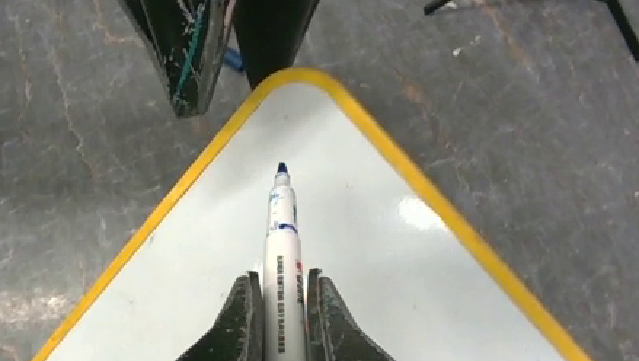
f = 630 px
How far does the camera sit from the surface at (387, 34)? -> About 0.521 m.
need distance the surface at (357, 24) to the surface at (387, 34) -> About 0.026 m.
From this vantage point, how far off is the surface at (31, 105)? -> About 0.456 m.
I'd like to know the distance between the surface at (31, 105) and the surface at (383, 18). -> About 0.283 m.
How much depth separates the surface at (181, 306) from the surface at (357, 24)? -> About 0.238 m.
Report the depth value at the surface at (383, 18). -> About 0.527 m.
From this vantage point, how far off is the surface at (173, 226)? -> About 0.283 m.
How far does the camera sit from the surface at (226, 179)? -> About 0.269 m.
